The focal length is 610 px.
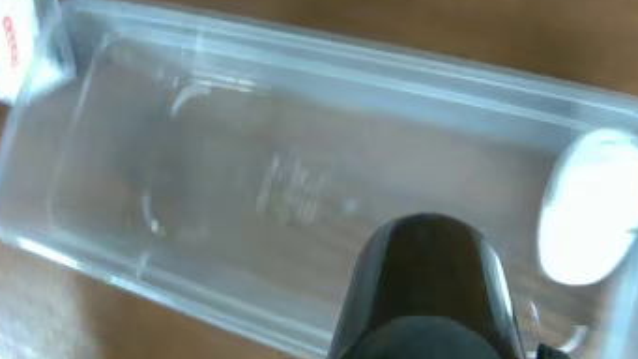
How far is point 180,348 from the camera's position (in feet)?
1.273

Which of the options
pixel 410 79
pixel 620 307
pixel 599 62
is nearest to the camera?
pixel 620 307

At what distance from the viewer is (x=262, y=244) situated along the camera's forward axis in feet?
1.239

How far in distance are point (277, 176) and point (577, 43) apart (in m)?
0.193

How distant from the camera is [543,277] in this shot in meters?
0.312

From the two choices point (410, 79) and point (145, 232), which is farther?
point (145, 232)

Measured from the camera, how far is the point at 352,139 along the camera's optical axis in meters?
0.366

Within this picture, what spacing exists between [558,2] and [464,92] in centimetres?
7.3

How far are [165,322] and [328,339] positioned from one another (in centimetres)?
11.0

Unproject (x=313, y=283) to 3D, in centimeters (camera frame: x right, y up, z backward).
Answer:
(-0.2, -6.1, -36.1)

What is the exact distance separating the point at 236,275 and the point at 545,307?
183 millimetres

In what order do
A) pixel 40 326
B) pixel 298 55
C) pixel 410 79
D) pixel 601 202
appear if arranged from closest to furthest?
pixel 601 202, pixel 410 79, pixel 298 55, pixel 40 326

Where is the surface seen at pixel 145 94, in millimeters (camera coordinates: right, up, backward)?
(-117, 58, -430)

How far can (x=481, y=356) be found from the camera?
0.081 m

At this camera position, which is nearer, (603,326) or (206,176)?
(603,326)

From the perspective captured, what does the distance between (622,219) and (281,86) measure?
23.2 centimetres

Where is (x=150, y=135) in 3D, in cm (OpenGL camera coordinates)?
(-11.1, 3.0, -42.2)

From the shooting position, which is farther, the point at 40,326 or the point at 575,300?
the point at 40,326

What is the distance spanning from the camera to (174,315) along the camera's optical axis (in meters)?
0.393

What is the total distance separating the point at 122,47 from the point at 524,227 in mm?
303

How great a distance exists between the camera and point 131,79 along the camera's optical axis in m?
0.436

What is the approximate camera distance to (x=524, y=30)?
336mm

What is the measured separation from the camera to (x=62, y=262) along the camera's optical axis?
433mm
